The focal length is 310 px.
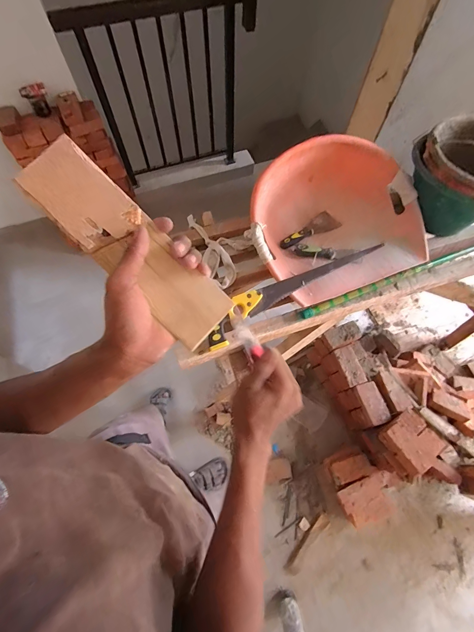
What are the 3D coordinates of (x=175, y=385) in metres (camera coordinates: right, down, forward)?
(-0.304, 0.343, 1.501)

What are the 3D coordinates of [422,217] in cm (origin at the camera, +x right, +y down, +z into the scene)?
(49.6, -26.3, 81.6)

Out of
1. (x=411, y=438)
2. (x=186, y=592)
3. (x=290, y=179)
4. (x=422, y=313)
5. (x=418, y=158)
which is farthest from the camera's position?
(x=422, y=313)

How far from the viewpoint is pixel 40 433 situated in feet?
1.121

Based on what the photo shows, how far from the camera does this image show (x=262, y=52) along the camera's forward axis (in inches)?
61.98

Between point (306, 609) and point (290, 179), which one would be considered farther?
point (306, 609)

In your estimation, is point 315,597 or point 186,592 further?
point 315,597

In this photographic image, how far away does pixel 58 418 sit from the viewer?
339 mm

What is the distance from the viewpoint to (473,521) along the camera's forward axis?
130.8 centimetres

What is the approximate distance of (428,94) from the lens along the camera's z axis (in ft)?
2.891

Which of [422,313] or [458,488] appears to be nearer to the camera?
[458,488]

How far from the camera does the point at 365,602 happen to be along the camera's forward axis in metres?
1.163

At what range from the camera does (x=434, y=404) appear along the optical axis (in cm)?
124.7

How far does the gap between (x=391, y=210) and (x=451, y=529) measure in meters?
1.359

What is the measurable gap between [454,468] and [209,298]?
151.4 centimetres

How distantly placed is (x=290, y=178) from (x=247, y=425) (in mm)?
745

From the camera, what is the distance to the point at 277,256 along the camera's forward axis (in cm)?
81.1

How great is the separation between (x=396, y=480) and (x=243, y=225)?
1264 millimetres

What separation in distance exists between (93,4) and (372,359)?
1.847 m

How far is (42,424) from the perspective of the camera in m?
0.338

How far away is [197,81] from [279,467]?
6.347ft

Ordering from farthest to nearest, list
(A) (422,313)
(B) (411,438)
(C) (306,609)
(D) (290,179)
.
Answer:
(A) (422,313) > (C) (306,609) > (B) (411,438) > (D) (290,179)

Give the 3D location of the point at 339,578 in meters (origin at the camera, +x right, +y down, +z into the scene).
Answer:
(0.403, 1.027, 1.198)
